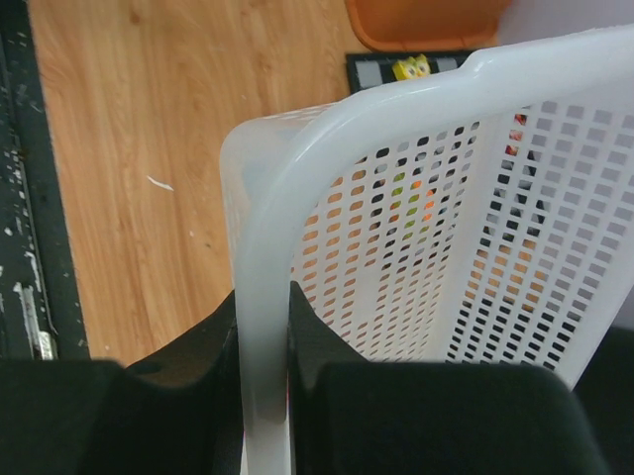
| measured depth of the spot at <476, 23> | 0.679 metres |
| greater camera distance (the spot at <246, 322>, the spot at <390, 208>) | the spot at <390, 208> |
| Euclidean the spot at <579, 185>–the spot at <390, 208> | 0.117 metres |
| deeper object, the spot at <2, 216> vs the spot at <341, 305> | the spot at <2, 216> |
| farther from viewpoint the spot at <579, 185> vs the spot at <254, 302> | the spot at <579, 185> |
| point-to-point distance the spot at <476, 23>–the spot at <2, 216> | 0.712 metres |
